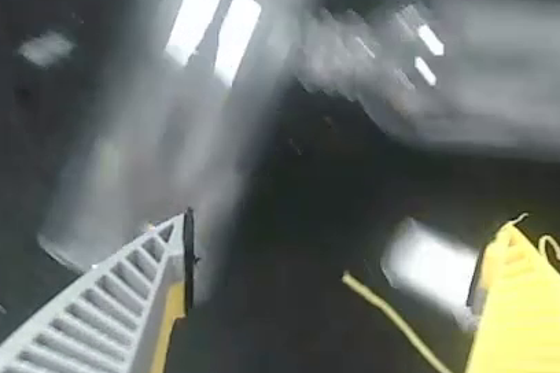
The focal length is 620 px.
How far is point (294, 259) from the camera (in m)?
0.18
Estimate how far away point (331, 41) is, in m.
0.16
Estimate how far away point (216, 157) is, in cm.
17.7
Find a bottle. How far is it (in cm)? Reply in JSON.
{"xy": [198, 76], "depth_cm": 17.6}
